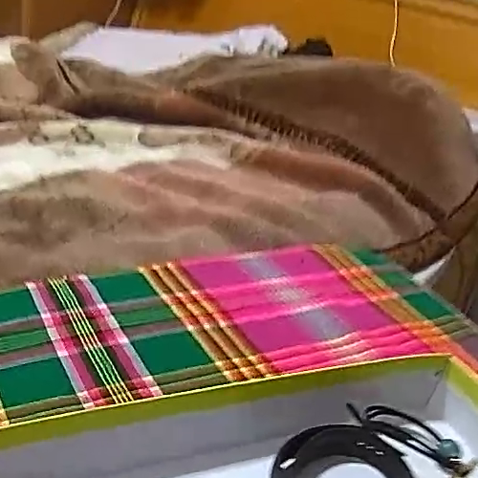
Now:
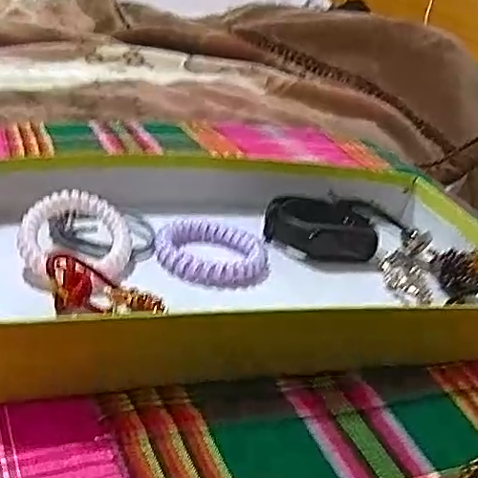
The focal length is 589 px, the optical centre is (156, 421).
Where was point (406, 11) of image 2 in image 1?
[372, 49]
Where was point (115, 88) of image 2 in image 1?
[62, 184]
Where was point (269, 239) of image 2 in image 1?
out of view
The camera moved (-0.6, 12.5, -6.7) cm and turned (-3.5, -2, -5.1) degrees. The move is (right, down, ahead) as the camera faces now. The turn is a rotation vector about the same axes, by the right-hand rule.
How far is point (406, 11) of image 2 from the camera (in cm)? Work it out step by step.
Same point in image 1: (372, 49)
Lens distortion: too large to triangulate
Depth ~ 113.3 cm
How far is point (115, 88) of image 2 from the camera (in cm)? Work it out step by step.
Same point in image 1: (62, 184)
Lens distortion: too large to triangulate
Depth ~ 70.7 cm
